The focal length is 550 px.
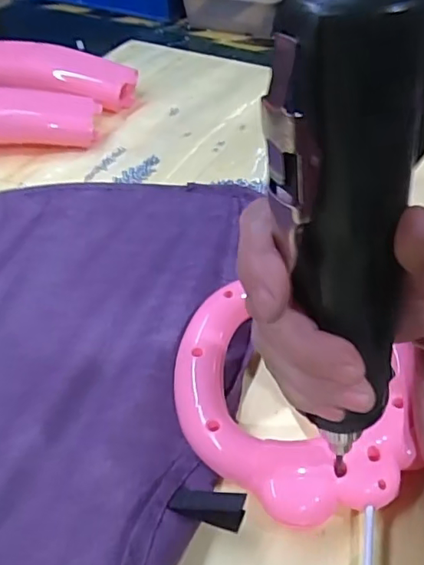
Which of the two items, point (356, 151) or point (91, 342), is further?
point (91, 342)

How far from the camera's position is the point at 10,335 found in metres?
0.408

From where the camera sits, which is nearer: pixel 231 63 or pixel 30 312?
pixel 30 312

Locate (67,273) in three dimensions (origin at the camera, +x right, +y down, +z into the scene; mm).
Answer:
(-118, -8, 457)

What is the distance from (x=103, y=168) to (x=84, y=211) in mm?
96

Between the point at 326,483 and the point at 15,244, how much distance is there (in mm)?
329

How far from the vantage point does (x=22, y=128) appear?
22.96 inches

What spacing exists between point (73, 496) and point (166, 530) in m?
0.061

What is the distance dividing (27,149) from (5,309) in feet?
0.785

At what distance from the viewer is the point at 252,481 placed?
30.9 centimetres

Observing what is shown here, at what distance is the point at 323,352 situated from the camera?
0.678 feet

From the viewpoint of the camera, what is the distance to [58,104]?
1.942ft

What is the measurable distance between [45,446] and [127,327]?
0.332 ft

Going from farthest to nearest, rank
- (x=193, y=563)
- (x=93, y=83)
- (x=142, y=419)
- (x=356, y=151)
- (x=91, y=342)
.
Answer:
(x=93, y=83) → (x=91, y=342) → (x=142, y=419) → (x=193, y=563) → (x=356, y=151)

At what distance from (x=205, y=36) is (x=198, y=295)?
59.6 centimetres

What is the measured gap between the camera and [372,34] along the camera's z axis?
5.49 inches

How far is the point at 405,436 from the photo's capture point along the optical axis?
1.045 feet

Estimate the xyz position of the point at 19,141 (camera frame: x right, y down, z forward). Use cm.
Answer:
(-20.5, -15.2, 59.2)

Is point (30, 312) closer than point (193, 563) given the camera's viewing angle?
No

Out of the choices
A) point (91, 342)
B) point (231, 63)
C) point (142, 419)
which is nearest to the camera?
point (142, 419)

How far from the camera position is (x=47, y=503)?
31.5 centimetres

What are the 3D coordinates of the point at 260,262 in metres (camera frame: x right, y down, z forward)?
(0.017, -0.007, 0.193)

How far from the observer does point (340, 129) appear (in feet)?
0.525
